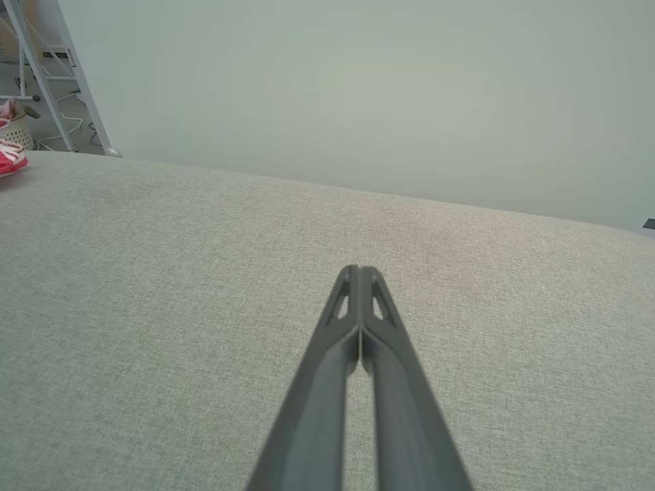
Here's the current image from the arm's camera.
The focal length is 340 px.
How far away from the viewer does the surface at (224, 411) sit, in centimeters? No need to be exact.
Depth: 21 cm.

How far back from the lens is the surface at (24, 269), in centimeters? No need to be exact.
The camera is 30 cm from the surface at (24, 269).

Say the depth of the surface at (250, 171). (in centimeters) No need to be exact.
The surface at (250, 171) sits about 73 cm away.

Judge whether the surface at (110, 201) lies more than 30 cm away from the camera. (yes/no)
yes

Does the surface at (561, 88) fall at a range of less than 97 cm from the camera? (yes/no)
yes

